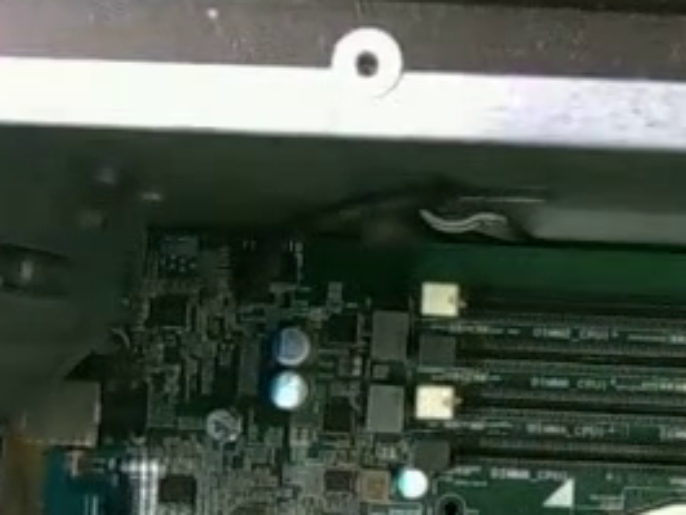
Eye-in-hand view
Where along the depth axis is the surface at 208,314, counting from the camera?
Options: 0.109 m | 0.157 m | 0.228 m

0.228 m

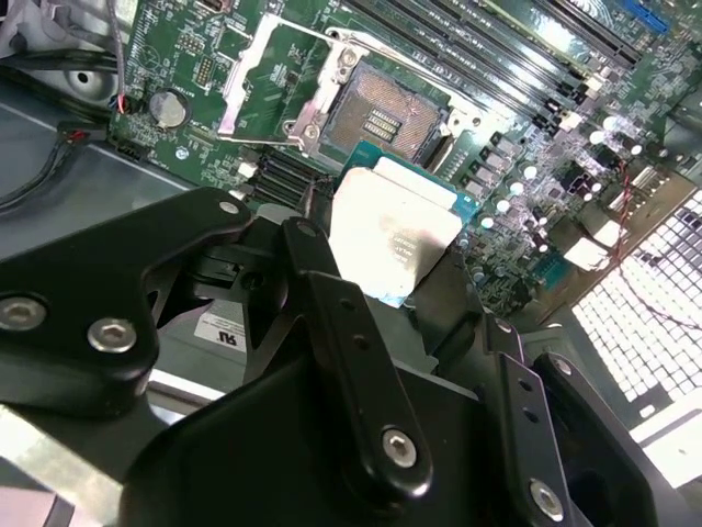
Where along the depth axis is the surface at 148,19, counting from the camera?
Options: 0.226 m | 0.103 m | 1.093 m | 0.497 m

0.226 m

